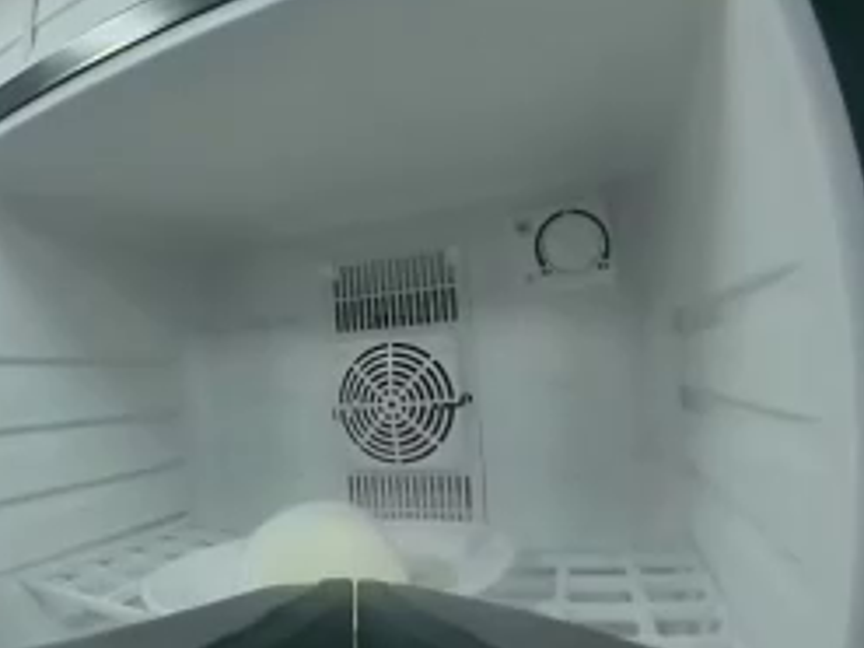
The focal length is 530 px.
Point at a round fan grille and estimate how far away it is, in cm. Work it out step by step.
Position in the image: (400, 404)
Edge pixels: (354, 359), (440, 446)
Apparent span = sqrt((440 - 354)^2 + (446 - 359)^2) = 122 px
Physical span ≈ 8.1 cm
Distance = focal length * physical span / apparent span = 530 * 8.1 / 122 = 35.2 cm
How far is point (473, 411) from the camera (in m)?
0.328
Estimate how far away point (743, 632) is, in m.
0.151
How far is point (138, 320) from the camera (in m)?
0.364
